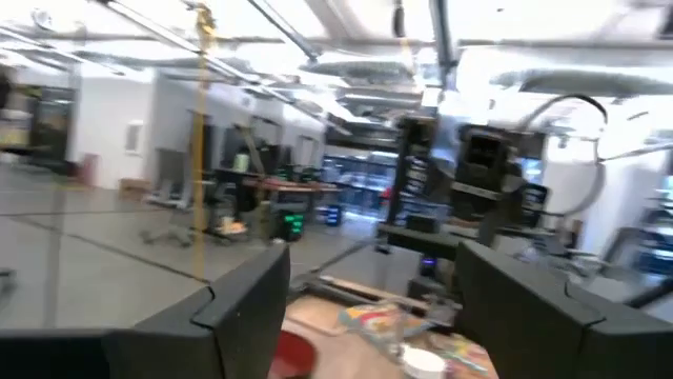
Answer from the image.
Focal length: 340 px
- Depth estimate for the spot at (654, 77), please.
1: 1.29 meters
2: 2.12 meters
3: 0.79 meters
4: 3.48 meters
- 4: 3.48 meters
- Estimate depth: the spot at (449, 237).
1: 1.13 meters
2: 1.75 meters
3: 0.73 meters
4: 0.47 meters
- 1: 1.13 meters
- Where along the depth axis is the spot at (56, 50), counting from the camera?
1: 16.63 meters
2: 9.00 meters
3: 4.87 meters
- 3: 4.87 meters
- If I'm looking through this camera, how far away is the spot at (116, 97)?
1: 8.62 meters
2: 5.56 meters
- 2: 5.56 meters
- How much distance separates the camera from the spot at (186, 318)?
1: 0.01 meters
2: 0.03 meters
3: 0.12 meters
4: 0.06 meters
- 4: 0.06 meters
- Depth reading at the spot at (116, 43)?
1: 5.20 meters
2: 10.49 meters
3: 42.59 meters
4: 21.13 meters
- 1: 5.20 meters
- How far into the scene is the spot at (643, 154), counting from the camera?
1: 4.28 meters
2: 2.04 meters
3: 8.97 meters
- 1: 4.28 meters
